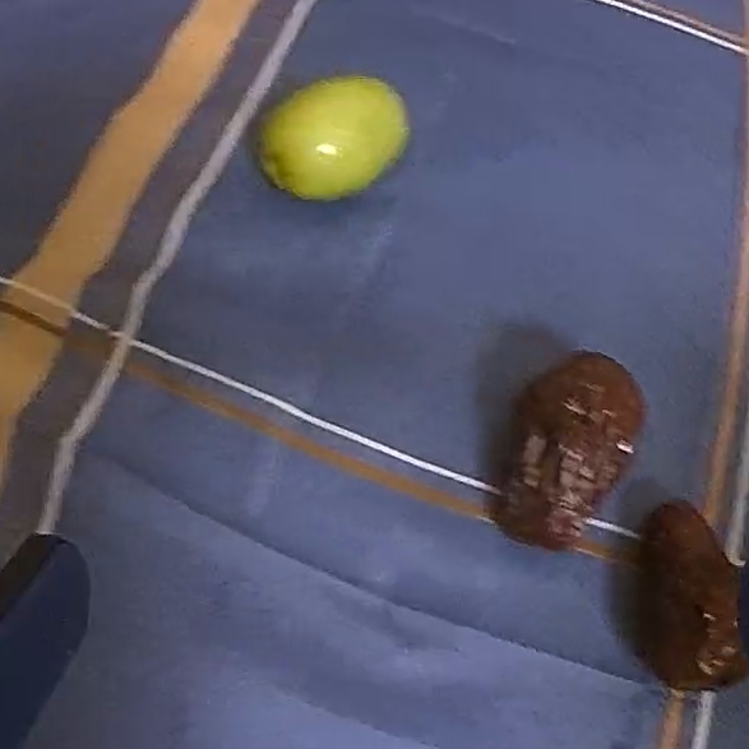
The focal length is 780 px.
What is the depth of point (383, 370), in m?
0.237
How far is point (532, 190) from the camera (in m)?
0.271
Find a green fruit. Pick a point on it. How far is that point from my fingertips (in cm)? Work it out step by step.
Where the fingertips would meet: pixel (403, 513), depth: about 13.1 cm
Green fruit: pixel (340, 129), depth: about 24.6 cm
Ahead = object depth - fingertip depth = 24.6 - 13.1 = 11.5 cm
Right of the fingertips: about -2.1 cm
Down from the fingertips: about -9.3 cm
Total distance = sqrt(ahead^2 + right^2 + down^2) = sqrt(11.5^2 + (-2.1)^2 + (-9.3)^2) = 14.9 cm
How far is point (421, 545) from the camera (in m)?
0.213
